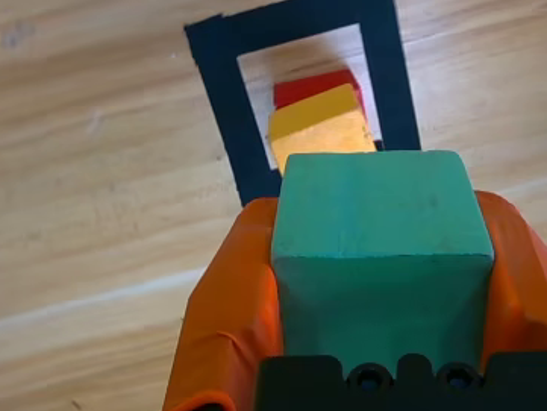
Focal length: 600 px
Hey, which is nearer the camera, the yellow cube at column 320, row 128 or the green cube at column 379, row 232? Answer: The green cube, by the look of it.
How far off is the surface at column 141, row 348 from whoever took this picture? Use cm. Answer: The camera is 37 cm from the surface at column 141, row 348.
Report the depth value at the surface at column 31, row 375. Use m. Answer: Maybe 0.38 m.
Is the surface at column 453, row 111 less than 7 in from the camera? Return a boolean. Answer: False
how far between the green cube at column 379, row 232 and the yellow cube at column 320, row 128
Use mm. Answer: About 124 mm.
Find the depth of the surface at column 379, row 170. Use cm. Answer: 12 cm from the camera.
